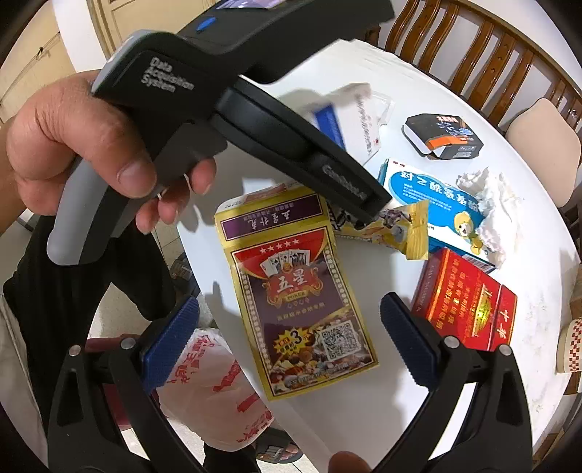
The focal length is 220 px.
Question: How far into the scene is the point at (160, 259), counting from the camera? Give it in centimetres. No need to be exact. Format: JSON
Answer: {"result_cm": 43}

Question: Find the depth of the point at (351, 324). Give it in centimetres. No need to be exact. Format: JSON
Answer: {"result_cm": 10}

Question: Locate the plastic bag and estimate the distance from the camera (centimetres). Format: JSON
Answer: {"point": [215, 392], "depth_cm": 47}

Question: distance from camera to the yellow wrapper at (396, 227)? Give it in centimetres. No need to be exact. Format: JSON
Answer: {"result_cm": 11}

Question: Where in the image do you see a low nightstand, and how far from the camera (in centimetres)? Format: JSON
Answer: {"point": null, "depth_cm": null}

